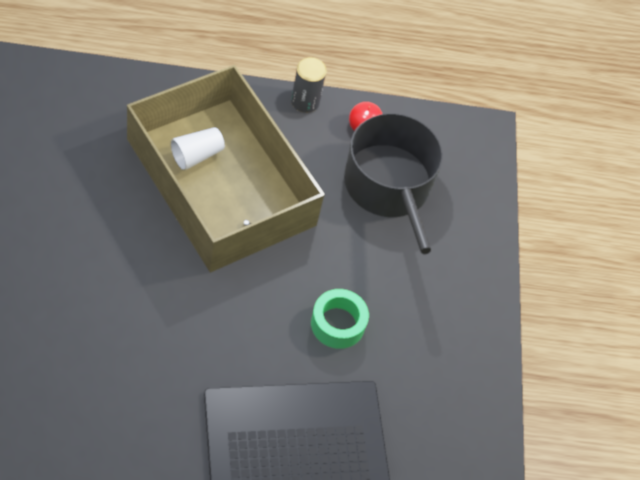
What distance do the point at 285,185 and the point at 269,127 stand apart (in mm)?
133

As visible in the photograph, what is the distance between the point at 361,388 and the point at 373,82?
5.005 ft

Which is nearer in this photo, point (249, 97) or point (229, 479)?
point (229, 479)

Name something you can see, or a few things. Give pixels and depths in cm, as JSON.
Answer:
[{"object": "pot", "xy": [393, 164], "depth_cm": 277.8}, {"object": "cup", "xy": [196, 147], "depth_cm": 265.4}]

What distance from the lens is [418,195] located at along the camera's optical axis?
2.657 metres

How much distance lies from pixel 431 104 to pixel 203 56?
1076 millimetres

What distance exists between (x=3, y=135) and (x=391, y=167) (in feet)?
2.784

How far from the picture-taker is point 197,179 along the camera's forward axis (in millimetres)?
2688

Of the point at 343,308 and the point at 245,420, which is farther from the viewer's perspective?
the point at 343,308

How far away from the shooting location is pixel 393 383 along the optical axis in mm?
2495

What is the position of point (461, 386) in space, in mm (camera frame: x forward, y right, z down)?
(2511, 285, 295)

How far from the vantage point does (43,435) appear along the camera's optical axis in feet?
7.675

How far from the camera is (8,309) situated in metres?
2.468

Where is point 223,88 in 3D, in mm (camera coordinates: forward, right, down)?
(2761, -214, -336)

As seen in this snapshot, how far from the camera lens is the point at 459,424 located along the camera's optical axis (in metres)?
2.466

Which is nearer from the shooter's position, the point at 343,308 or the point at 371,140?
the point at 343,308

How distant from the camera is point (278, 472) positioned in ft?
7.706

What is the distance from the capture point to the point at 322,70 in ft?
8.992
